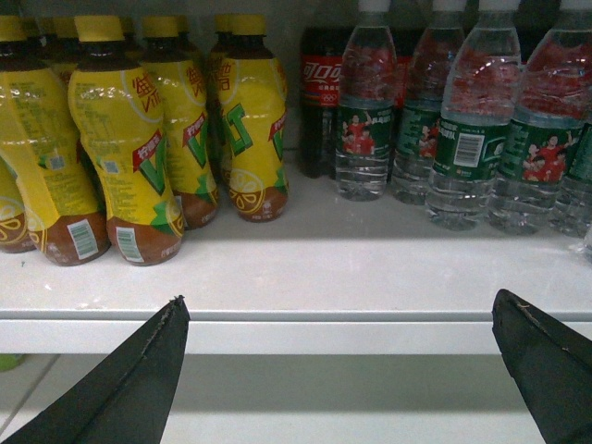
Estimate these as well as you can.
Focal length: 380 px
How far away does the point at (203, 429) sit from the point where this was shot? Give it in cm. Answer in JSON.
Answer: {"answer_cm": 48.0}
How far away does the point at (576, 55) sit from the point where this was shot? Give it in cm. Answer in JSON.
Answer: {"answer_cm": 31.9}
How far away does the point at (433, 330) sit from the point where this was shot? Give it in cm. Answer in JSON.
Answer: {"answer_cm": 29.9}
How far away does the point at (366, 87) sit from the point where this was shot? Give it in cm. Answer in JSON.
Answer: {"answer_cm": 40.4}
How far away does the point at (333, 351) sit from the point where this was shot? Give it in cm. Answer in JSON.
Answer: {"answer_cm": 30.4}
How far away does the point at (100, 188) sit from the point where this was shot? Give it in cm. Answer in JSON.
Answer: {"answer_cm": 34.8}
